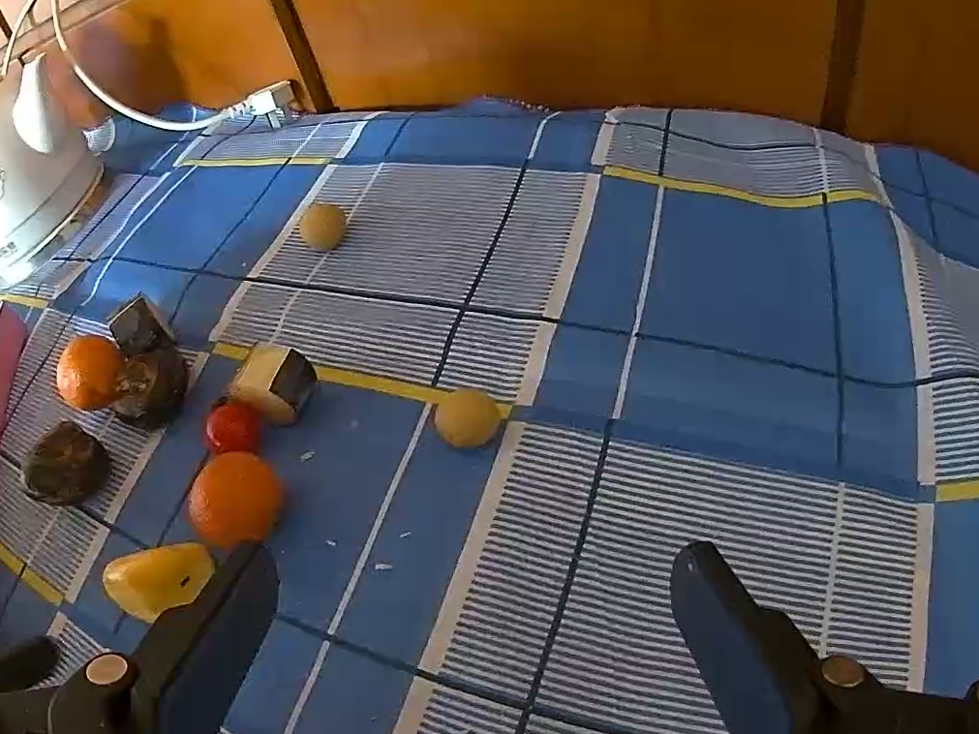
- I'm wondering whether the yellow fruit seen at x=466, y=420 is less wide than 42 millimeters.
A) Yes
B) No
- A
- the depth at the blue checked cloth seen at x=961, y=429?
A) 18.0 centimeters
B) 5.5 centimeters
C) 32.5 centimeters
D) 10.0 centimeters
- A
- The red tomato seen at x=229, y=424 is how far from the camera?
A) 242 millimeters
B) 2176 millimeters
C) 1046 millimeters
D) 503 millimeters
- A
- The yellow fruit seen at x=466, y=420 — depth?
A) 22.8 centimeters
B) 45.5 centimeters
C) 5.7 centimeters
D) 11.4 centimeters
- A
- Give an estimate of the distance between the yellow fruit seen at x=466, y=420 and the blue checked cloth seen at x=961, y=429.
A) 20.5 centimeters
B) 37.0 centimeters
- A
